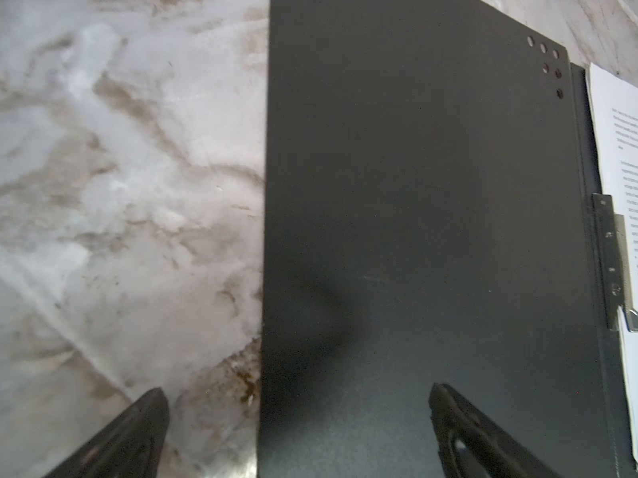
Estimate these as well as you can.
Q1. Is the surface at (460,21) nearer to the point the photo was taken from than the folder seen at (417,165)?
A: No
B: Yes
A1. A

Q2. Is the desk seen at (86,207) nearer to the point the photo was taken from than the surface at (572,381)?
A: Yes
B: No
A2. A

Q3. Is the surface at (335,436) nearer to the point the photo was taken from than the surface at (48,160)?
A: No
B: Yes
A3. A

